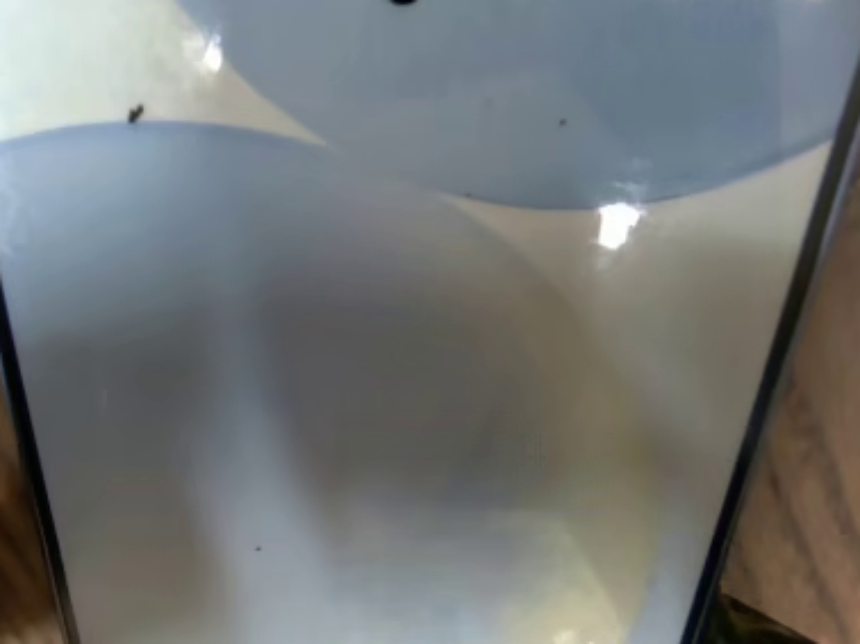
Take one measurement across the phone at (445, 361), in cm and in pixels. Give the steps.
True size ~ 8.4 cm
Edges: (1, 361), (781, 361)
Size in pixels = 781 - 1 = 780 px
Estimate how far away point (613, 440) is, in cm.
8.0
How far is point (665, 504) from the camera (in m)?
0.084
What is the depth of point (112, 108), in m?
0.066
